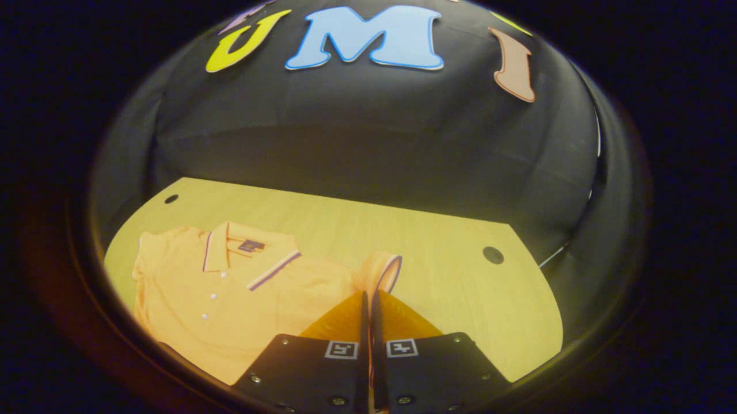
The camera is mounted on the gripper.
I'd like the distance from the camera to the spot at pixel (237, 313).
Its depth is about 0.151m.

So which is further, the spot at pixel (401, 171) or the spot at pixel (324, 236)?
The spot at pixel (401, 171).

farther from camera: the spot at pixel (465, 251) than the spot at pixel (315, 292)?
yep

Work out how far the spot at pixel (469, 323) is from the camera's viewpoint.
The camera is 0.181m from the spot at pixel (469, 323).

